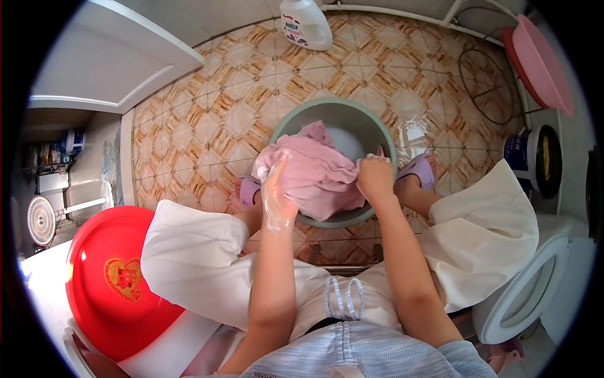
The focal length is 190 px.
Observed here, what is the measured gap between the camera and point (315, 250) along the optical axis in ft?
2.147

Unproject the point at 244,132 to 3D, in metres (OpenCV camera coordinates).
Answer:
(-0.225, -0.225, 0.643)

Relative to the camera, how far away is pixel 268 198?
0.316 metres

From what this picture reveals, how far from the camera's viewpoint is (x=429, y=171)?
523 millimetres

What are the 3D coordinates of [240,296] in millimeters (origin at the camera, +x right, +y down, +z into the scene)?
(-127, 191, 316)

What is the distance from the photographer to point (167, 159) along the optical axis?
709 mm

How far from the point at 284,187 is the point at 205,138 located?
540 mm

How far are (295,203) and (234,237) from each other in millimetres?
147

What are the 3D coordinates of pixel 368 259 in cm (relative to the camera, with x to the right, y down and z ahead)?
(22.0, 22.9, 64.3)

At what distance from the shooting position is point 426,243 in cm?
34.2

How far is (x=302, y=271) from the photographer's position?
1.349 ft

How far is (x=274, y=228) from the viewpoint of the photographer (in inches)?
12.71

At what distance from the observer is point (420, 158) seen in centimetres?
54.6

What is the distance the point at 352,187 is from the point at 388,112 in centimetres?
31.2

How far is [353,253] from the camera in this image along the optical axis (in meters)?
0.649

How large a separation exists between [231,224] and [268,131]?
1.206ft

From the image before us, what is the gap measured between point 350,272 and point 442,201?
0.319 m

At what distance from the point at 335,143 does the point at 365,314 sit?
0.509 meters
